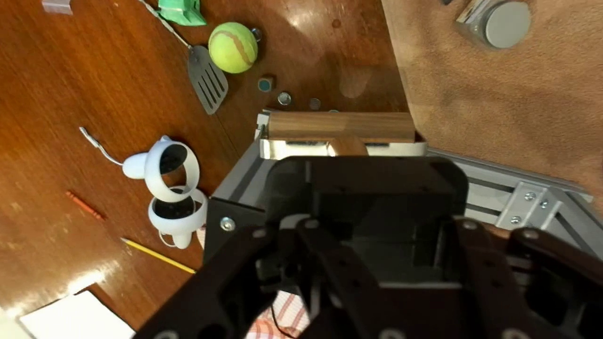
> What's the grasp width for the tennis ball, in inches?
2.5 inches
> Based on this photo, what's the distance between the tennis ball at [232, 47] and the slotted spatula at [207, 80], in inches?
3.3 inches
